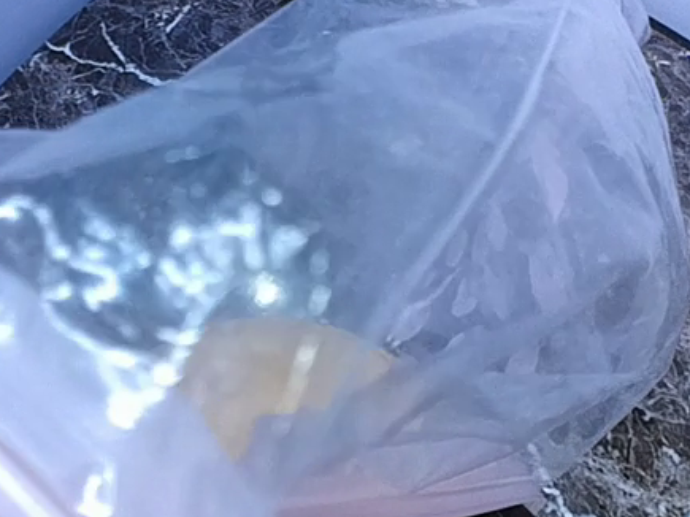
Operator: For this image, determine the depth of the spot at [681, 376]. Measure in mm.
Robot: 306 millimetres
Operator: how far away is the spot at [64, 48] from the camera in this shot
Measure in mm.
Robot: 479 millimetres
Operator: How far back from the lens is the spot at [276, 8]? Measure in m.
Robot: 0.454 metres
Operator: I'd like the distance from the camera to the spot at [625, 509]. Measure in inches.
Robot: 11.1 inches
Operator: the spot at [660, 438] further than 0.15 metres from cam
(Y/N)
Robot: Y
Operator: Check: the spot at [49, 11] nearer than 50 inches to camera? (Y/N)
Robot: Y
